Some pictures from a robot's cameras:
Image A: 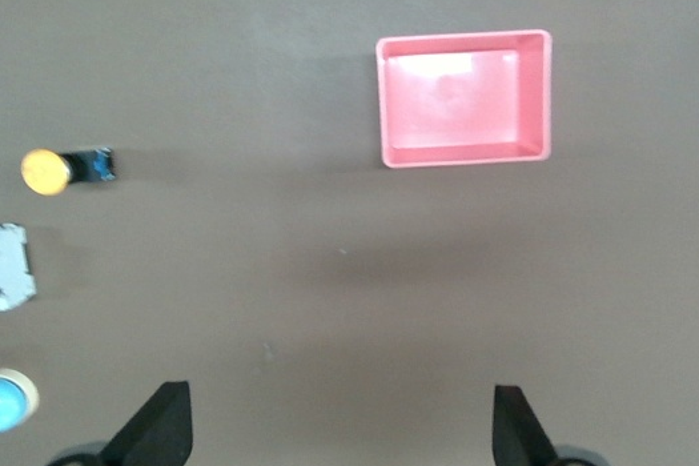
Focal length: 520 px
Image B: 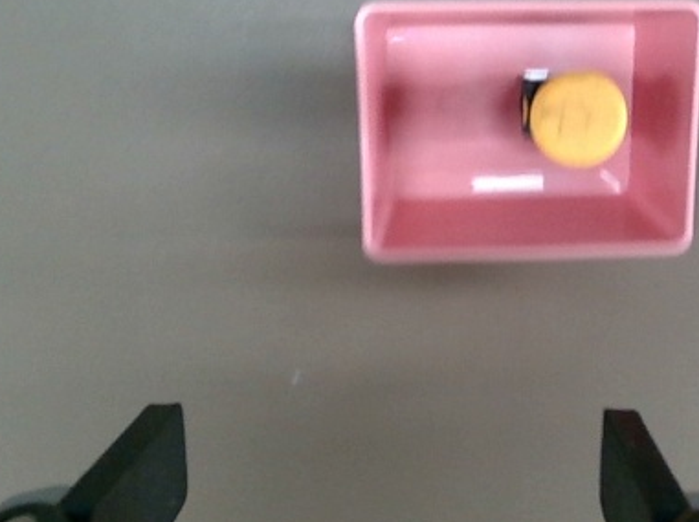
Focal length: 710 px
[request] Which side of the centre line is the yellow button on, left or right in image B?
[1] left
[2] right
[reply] [2]
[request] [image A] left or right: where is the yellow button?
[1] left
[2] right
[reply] [1]
